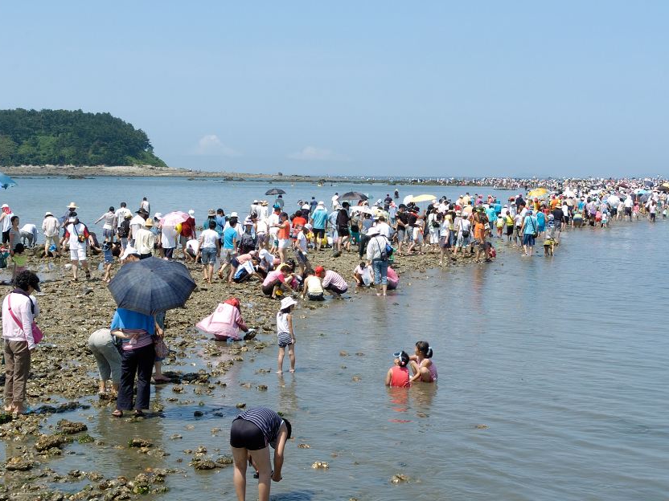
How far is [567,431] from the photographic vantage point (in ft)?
30.2

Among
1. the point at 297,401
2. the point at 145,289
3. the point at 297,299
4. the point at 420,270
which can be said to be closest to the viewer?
the point at 145,289

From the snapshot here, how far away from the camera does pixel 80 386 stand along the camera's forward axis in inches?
396

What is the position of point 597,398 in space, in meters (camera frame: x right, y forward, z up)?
(3.78, 10.54, -2.13)

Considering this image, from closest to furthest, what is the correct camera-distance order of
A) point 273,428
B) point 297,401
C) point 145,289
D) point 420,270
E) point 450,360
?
point 273,428, point 145,289, point 297,401, point 450,360, point 420,270

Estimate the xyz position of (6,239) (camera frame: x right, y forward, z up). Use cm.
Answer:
(-810, 1791, 27)

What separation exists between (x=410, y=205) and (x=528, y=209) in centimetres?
448

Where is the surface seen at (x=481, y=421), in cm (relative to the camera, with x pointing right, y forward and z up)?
(189, 945, -222)

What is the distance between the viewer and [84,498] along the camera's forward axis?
6772mm

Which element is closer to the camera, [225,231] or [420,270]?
[225,231]

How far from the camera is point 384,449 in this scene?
8.42 metres

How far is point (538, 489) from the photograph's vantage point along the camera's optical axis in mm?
7531

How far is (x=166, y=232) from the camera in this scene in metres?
18.9

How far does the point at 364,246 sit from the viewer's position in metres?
23.1

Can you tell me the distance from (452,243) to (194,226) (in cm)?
917

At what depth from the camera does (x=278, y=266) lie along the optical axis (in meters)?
18.5

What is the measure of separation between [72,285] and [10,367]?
1001cm

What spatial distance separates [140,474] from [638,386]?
767cm

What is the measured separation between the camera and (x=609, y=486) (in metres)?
7.69

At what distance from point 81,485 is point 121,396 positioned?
6.29 ft

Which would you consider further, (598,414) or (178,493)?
(598,414)

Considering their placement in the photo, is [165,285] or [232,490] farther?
[165,285]

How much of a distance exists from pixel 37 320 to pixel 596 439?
1033cm
